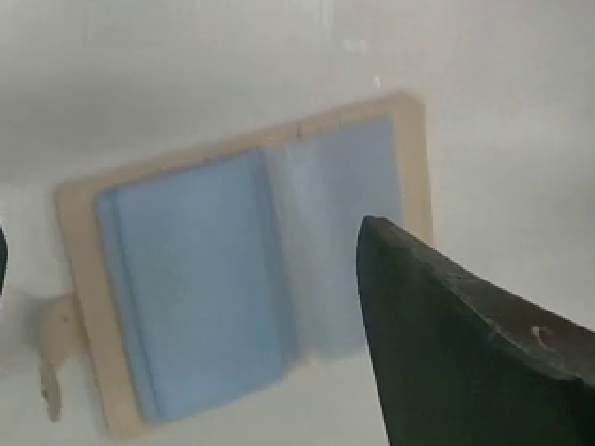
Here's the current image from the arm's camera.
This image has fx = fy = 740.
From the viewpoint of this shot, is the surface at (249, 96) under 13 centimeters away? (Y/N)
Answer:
N.
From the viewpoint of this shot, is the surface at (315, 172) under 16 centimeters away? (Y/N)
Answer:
N.
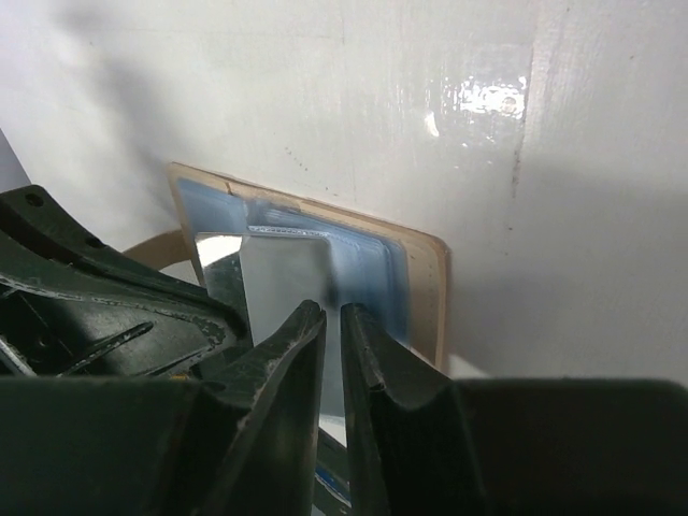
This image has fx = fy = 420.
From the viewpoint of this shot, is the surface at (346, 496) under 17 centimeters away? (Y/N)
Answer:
N.
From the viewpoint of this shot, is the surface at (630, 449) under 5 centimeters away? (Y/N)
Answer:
Y.
